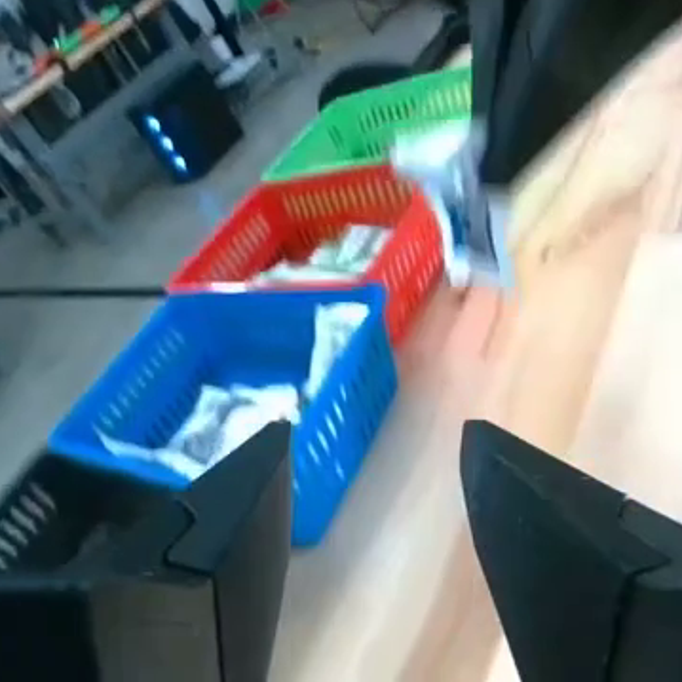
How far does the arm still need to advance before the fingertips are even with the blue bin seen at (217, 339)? Approximately 24.9 centimeters
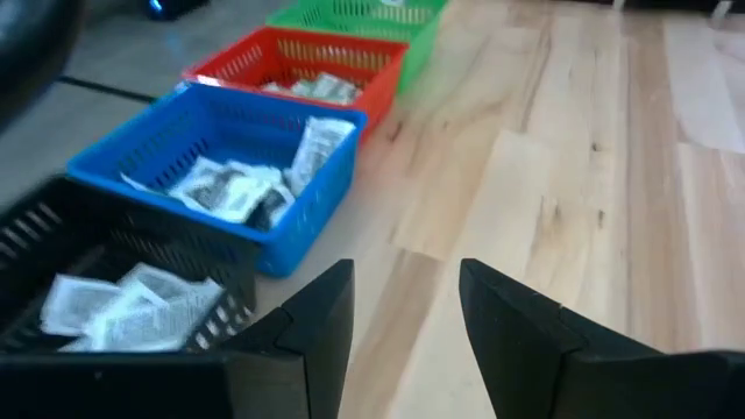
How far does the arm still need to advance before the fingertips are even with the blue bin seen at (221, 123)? Approximately 20.9 centimeters
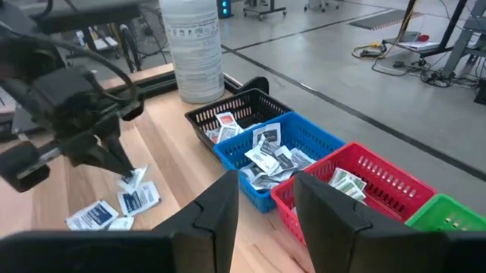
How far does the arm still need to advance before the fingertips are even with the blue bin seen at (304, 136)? Approximately 27.4 centimeters
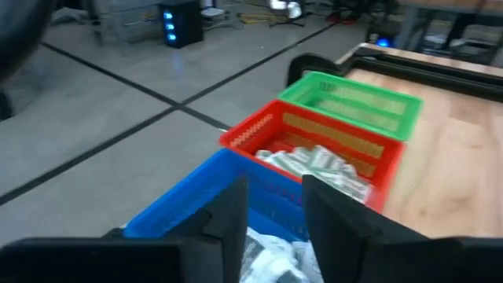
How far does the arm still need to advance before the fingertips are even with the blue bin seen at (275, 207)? Approximately 10.3 centimeters
